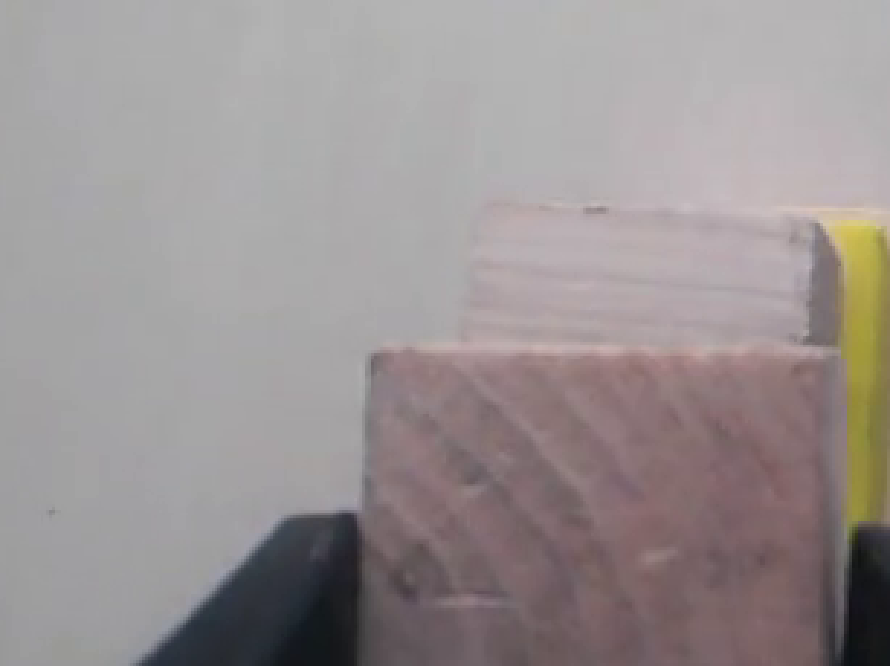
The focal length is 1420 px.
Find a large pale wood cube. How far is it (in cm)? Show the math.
Position in the image: (598, 603)
Endpoints: (363, 588), (830, 597)
Apparent span = sqrt((830 - 363)**2 + (597 - 588)**2) = 467 px
Physical span ~ 3.6 cm
Distance = focal length * physical span / apparent span = 1420 * 3.6 / 467 = 10.9 cm
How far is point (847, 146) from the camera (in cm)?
38.4
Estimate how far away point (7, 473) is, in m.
0.424
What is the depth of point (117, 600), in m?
0.410
